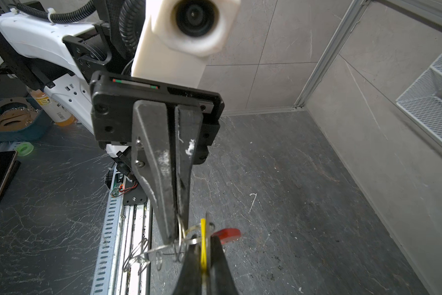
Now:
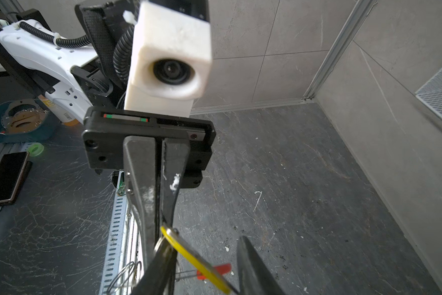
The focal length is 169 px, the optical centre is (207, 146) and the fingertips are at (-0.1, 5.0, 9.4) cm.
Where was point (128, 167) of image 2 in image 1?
[140, 132]
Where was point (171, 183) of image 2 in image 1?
[187, 148]
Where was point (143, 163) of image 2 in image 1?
[155, 128]
